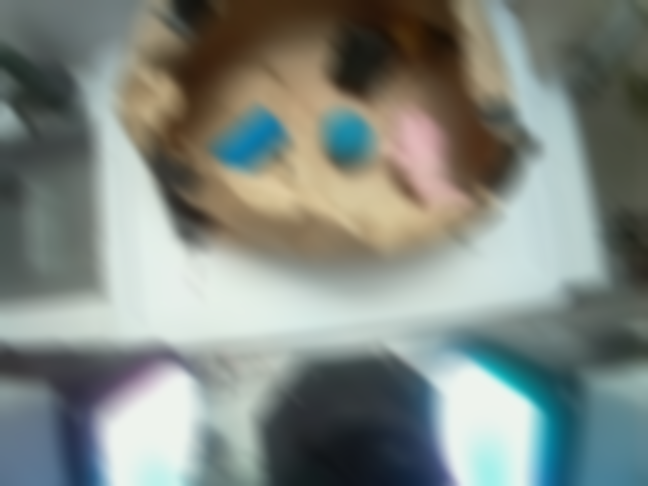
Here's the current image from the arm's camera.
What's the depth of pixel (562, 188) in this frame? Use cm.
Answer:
32.3
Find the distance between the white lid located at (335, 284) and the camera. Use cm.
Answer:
31.6
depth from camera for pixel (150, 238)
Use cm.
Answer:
32.1
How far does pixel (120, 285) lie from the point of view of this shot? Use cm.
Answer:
32.2
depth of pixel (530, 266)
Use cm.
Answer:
31.8
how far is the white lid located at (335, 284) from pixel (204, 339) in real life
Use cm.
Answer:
13.5
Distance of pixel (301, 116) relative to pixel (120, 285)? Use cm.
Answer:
23.9
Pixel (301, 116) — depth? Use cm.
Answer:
31.4
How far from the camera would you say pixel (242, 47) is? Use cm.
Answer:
31.3
